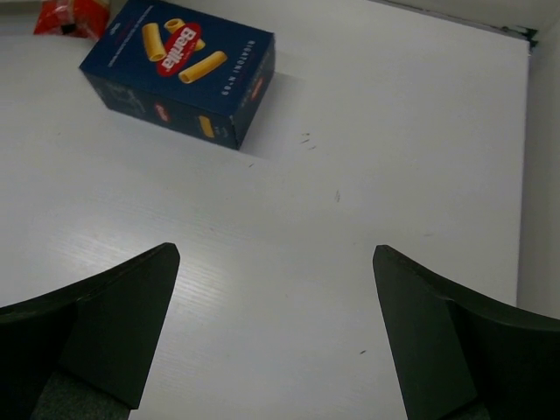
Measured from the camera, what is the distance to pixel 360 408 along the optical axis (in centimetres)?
34.9

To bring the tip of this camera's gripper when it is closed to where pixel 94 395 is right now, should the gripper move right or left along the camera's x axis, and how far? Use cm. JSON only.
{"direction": "left", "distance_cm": 4.4}

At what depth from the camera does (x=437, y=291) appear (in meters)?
0.090

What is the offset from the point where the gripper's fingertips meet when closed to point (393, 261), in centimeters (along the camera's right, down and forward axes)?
(4.3, 0.0, -2.7)

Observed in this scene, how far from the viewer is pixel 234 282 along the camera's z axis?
390 millimetres

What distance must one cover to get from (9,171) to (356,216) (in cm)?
43.7

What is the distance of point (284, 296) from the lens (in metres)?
0.386

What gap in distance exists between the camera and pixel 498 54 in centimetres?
52.8

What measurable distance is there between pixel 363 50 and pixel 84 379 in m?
0.546

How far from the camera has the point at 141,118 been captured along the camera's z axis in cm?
45.3

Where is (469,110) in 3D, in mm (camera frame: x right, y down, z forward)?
(260, -139, 488)

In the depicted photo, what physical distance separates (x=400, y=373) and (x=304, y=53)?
49.0 centimetres

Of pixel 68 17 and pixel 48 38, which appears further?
pixel 48 38

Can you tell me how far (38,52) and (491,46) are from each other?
0.683 meters

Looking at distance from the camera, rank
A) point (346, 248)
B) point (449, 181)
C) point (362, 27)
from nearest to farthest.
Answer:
point (346, 248) → point (449, 181) → point (362, 27)

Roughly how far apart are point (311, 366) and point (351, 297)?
85 millimetres

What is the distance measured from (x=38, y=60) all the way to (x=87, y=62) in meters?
0.153

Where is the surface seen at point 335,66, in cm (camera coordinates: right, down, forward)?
(7.1, -20.8, 50.6)

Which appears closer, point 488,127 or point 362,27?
point 488,127

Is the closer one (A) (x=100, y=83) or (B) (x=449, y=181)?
(A) (x=100, y=83)

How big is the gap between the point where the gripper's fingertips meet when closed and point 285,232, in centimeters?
26.4

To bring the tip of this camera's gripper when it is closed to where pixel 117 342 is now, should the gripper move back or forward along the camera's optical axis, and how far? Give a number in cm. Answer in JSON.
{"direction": "back", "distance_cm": 5.1}

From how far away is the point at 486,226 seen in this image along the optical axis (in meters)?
0.426

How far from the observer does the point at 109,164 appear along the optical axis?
43.5 cm

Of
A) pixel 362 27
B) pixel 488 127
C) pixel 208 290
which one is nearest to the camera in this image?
pixel 208 290

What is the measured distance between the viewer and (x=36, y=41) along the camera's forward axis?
0.498 m

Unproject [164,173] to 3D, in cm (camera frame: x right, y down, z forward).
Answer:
(-15.7, -4.3, 43.3)
